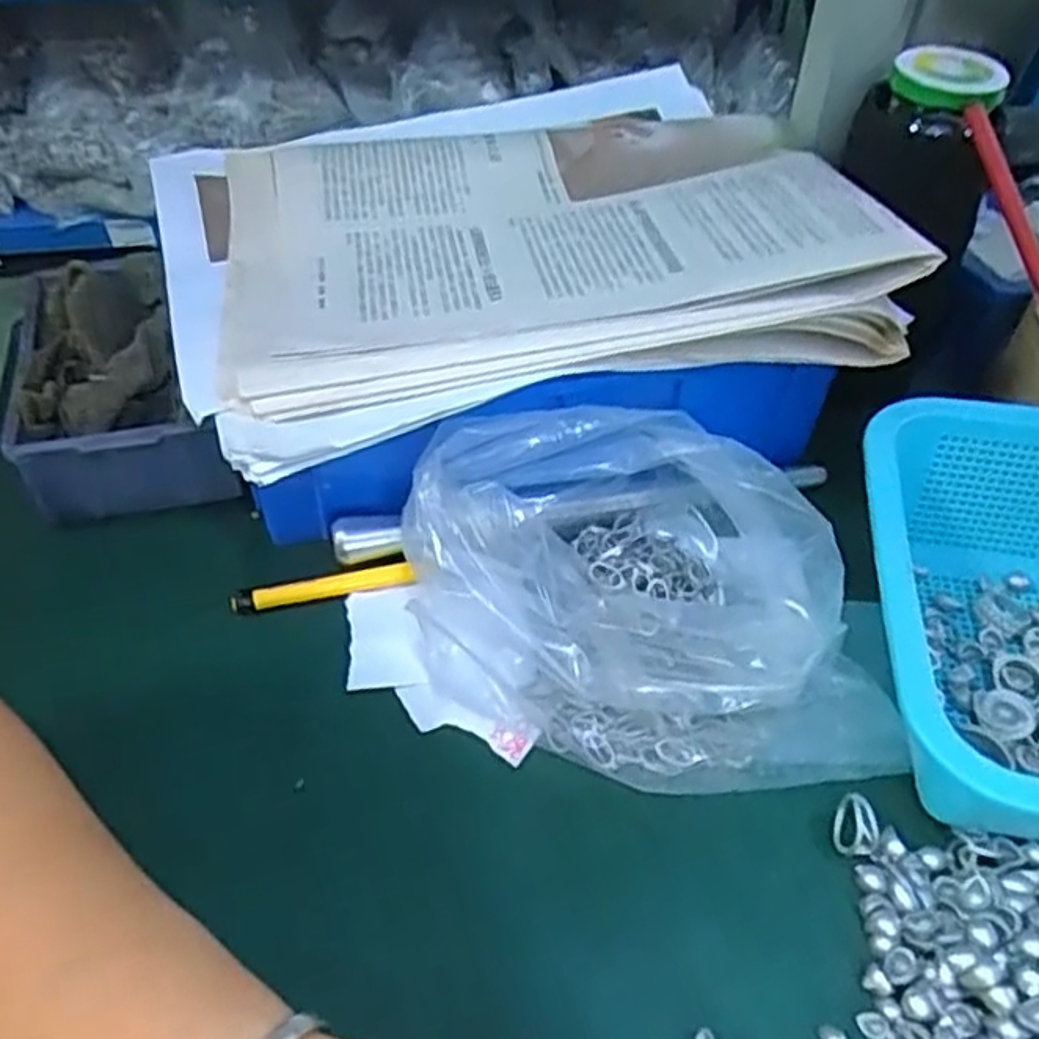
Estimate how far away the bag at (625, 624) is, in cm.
37.0
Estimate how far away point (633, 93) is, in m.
0.41
